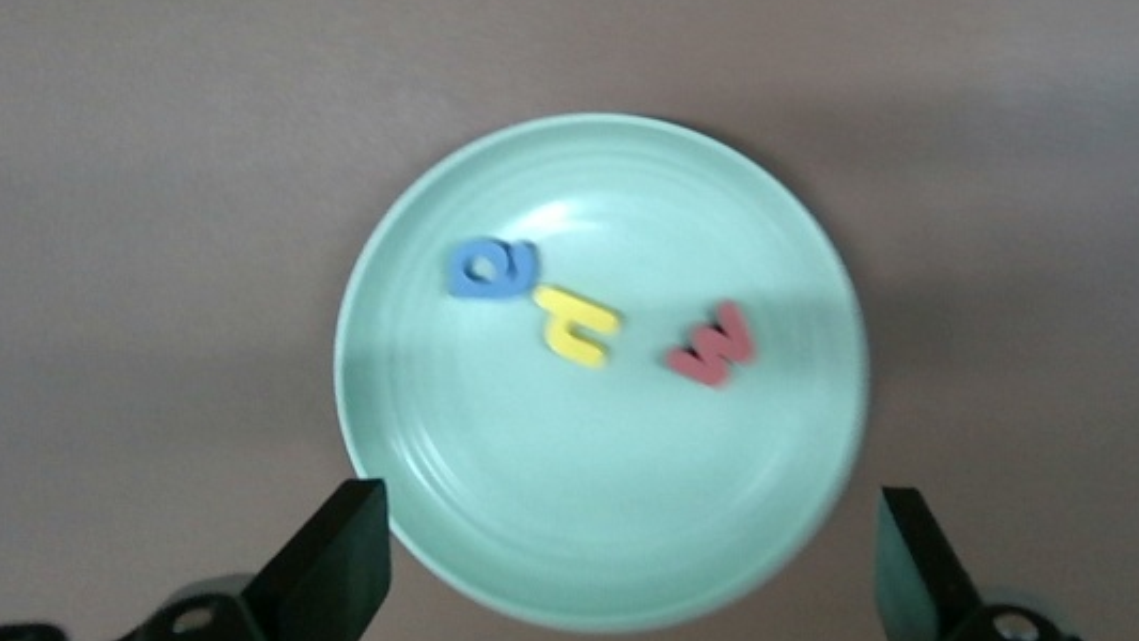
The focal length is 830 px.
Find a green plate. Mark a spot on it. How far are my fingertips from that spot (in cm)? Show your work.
Where the fingertips would meet: pixel (634, 527), depth ≈ 16.4 cm
Green plate: pixel (620, 494), depth ≈ 33.8 cm
Forward = object depth - fingertip depth = 33.8 - 16.4 = 17.4 cm
Right of the fingertips ≈ -1.6 cm
Down from the fingertips ≈ 5.2 cm
Distance = √(forward² + right² + down²) = √(17.4² + (-1.6)² + 5.2²) = 18.2 cm
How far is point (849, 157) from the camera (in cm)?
33.5
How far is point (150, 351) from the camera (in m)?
0.334
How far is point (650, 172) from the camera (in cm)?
32.0
